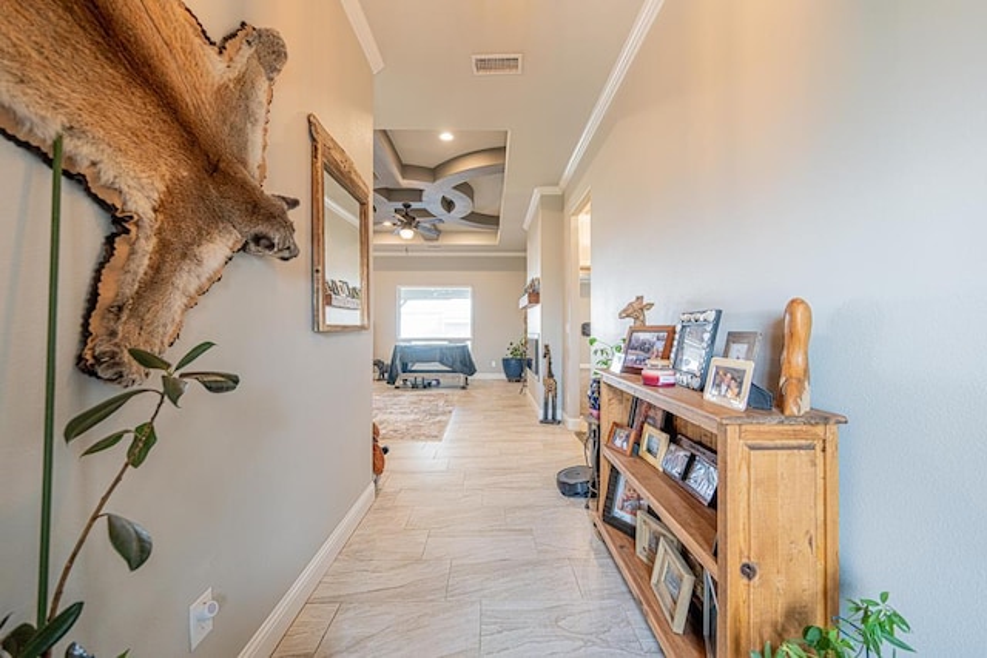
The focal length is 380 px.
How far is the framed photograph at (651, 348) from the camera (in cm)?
175.8
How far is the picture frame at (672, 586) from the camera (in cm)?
133.9
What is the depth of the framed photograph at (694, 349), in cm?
138.1
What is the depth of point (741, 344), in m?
1.169
